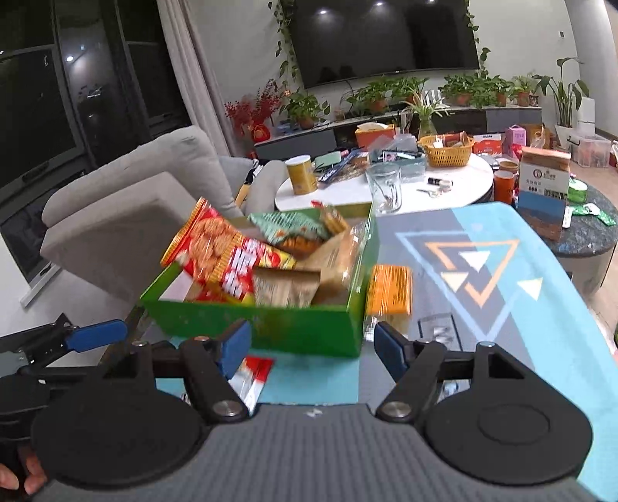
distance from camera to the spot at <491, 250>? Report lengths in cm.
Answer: 32.3 centimetres
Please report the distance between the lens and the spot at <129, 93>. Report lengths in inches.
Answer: 52.9 inches
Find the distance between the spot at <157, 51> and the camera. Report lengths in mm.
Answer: 1534 millimetres
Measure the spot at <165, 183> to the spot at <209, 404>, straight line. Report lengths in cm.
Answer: 50.7 centimetres
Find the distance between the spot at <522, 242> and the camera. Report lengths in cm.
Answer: 31.3 centimetres
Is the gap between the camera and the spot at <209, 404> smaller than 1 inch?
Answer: no
